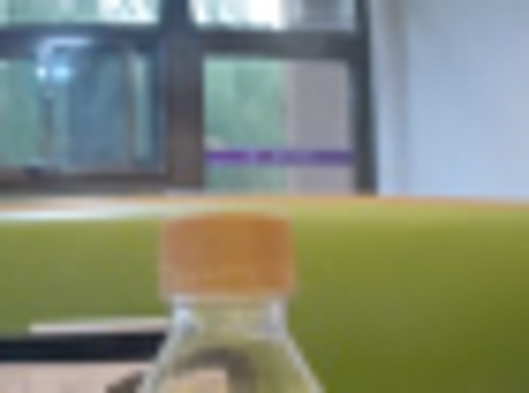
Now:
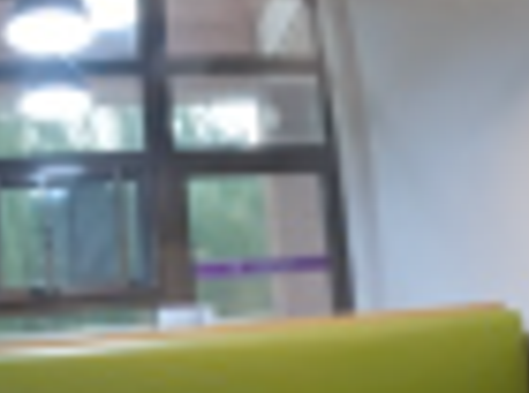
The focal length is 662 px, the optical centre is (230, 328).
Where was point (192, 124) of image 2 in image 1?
[212, 4]
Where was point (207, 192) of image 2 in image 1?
[224, 76]
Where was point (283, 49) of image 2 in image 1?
out of view
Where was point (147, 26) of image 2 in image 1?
out of view
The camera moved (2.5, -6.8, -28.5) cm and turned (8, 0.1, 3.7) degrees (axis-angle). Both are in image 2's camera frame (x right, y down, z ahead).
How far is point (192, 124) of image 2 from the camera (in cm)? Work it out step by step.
Same point in image 1: (212, 4)
Lens distortion: too large to triangulate
Depth by eye ~ 340.5 cm
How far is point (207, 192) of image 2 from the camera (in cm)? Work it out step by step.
Same point in image 1: (224, 76)
Lens distortion: too large to triangulate
Depth by eye ~ 340.6 cm
